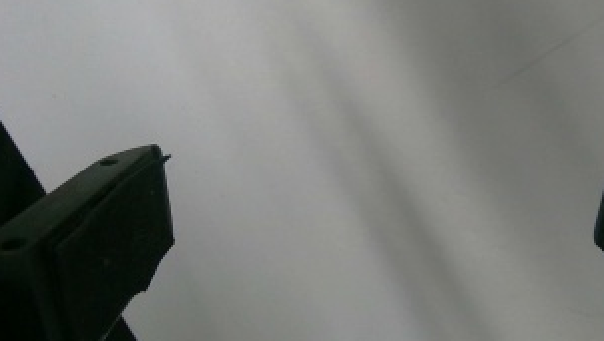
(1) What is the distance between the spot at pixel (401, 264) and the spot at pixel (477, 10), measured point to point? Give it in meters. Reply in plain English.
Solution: Looks like 0.125 meters.
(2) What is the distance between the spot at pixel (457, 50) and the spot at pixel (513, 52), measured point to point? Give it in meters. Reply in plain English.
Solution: Looks like 0.026 meters.
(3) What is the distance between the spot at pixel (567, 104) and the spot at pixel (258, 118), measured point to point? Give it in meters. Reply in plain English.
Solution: Looks like 0.146 meters.
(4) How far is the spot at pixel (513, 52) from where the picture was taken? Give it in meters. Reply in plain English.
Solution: Close to 0.192 meters.
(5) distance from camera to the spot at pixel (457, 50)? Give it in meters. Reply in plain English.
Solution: I'd say 0.195 meters.
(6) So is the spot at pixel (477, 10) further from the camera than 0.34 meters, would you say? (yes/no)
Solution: No.
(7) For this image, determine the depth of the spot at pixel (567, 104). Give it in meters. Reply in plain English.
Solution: Somewhere near 0.190 meters.
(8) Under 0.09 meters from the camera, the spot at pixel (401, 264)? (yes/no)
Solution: No.
